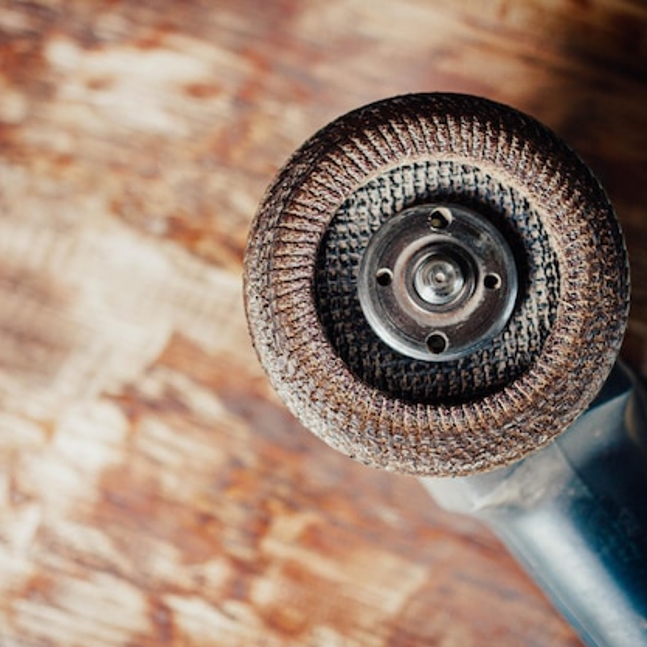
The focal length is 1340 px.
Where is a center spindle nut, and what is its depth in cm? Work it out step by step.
Position in the image: (438, 281)
Opposite edges: (368, 321), (506, 242)
Span in the image = √((506 - 368)² + (321 - 242)²) = 159 px
Physical span ≈ 4.6 cm
Distance = focal length × physical span / span in the image = 1340 × 4.6 / 159 = 38.8 cm
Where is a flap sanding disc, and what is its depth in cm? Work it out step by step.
Position in the image: (436, 286)
Opposite edges: (269, 190), (601, 379)
Span in the image = √((601 - 269)² + (379 - 190)²) = 382 px
Physical span ≈ 11.0 cm
Distance = focal length × physical span / span in the image = 1340 × 11.0 / 382 = 38.6 cm
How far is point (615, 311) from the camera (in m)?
0.386
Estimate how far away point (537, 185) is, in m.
0.386
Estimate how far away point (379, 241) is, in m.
0.392
